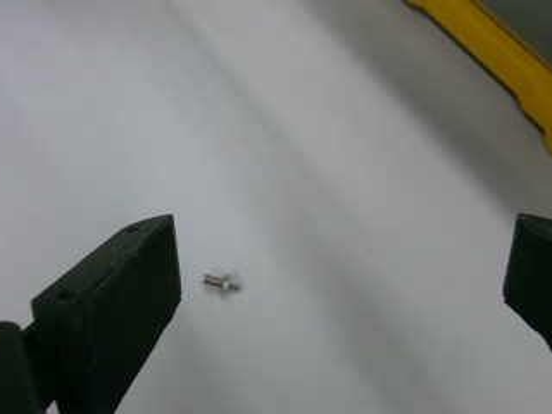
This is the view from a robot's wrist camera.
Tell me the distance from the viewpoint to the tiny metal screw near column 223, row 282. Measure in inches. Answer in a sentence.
Measured from the camera, the tiny metal screw near column 223, row 282 is 7 in away.
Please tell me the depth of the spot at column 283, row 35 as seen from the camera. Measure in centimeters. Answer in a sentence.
In this image, the depth of the spot at column 283, row 35 is roughly 22 cm.
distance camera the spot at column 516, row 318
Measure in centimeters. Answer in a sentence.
The spot at column 516, row 318 sits 16 cm from the camera.
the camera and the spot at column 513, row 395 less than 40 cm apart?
Yes
